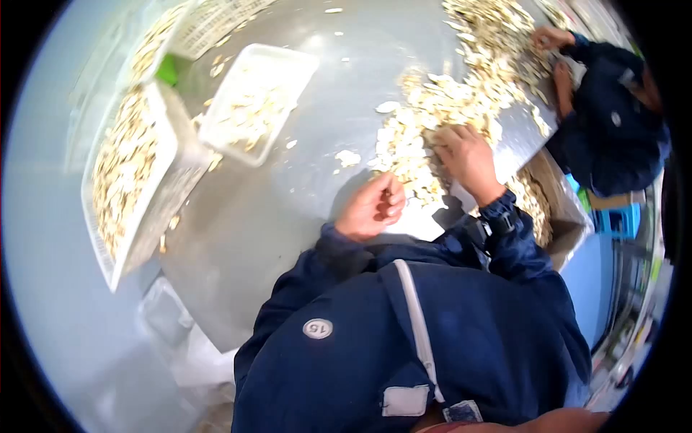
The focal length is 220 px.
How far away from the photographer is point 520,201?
1.893ft

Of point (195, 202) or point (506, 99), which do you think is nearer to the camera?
point (506, 99)

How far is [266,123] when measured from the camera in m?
0.415

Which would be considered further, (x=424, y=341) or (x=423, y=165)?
(x=423, y=165)

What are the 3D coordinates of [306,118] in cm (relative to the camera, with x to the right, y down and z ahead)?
(-6.7, -18.2, 41.7)

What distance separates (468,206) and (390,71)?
0.319 metres

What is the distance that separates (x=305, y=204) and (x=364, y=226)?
0.128m

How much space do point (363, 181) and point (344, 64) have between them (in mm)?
258

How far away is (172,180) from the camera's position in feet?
1.142

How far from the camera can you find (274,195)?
0.439 m

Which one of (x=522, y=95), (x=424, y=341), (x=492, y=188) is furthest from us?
(x=522, y=95)

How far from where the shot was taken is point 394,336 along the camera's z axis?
176 millimetres

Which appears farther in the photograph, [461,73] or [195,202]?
[195,202]

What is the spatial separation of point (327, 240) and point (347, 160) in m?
0.154

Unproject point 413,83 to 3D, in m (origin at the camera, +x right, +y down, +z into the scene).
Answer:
(0.150, -0.256, 0.385)

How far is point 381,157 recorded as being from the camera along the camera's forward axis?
15.81 inches

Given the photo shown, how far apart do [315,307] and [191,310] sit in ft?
1.644

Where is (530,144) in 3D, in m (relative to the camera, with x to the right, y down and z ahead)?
(0.445, -0.151, 0.359)

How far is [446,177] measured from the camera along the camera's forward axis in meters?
0.391

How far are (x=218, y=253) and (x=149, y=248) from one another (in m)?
0.254

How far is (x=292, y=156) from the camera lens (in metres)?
0.427

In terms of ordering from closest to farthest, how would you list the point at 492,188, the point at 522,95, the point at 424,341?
the point at 424,341, the point at 492,188, the point at 522,95

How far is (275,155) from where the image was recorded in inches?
16.88
